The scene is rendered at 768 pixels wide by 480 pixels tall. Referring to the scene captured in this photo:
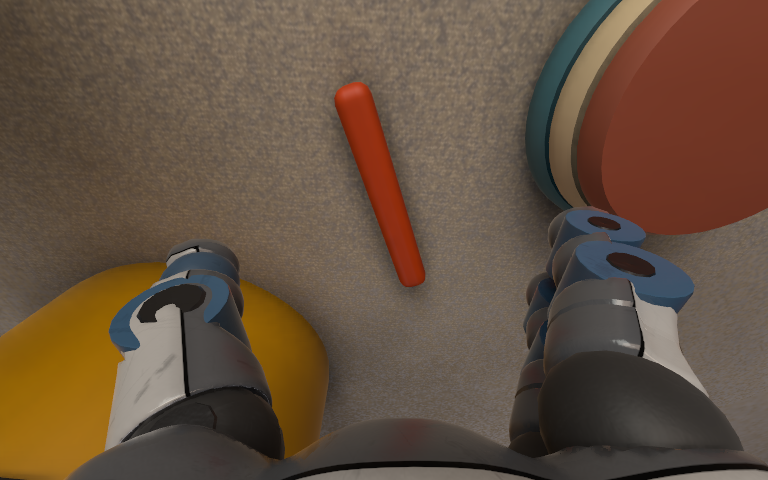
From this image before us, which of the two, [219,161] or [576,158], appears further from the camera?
[219,161]

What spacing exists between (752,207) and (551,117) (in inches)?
4.48

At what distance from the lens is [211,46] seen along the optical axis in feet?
0.492

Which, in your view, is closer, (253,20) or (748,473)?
(748,473)

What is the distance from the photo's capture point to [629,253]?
7.1 centimetres

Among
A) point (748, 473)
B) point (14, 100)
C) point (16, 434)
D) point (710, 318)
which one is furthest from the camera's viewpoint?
point (710, 318)

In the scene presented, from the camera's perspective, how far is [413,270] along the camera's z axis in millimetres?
209

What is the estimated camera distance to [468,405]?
1.125ft

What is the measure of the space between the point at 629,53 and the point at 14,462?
30.4 centimetres

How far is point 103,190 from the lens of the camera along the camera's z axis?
0.192 m

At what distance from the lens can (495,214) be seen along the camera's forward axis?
0.672ft

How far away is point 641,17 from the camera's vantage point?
0.117 m

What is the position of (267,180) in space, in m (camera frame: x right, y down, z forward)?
(-0.080, -0.041, 0.189)

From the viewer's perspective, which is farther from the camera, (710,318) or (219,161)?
(710,318)

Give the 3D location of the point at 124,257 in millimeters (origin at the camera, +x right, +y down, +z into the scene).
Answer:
(-209, 14, 222)

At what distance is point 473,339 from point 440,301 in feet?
0.215

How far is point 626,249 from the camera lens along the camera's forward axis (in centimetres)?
7.3

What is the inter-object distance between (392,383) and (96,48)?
0.359 metres

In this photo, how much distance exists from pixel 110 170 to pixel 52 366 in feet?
0.396

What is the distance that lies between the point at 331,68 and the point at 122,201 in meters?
0.177

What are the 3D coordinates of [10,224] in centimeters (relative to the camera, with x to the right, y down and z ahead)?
(-27.9, -1.2, 20.5)

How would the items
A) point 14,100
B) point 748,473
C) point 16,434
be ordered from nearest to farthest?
point 748,473, point 16,434, point 14,100

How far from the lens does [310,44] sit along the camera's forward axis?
15.0 centimetres
